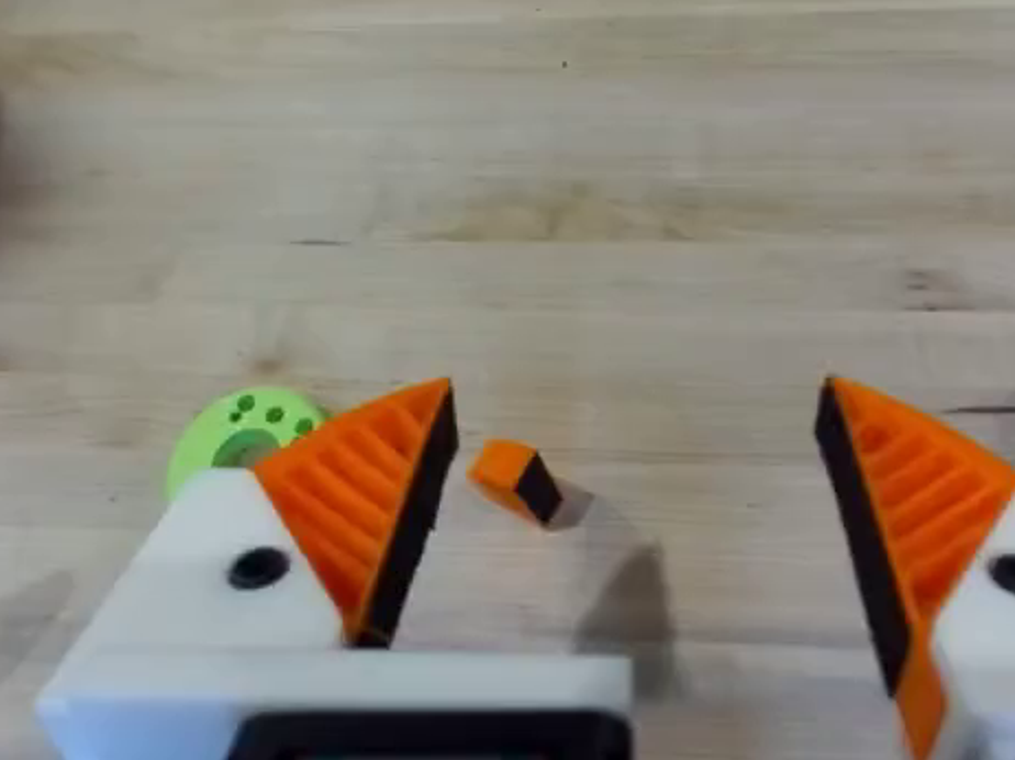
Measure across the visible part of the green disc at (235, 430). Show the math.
Actual span ≈ 7.7 cm
Edges: (170, 463), (302, 397)
Apparent span = √((302 - 170)² + (463 - 397)²) = 148 px
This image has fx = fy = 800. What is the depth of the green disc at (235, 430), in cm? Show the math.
Depth = focal length · actual span / apparent span = 800 · 7.7 / 148 = 41.6 cm
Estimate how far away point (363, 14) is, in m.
0.585
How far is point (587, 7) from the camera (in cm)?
56.7
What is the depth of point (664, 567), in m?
0.406
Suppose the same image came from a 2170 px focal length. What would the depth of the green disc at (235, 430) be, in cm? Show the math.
Depth = focal length · actual span / apparent span = 2170 · 7.7 / 148 = 112.9 cm
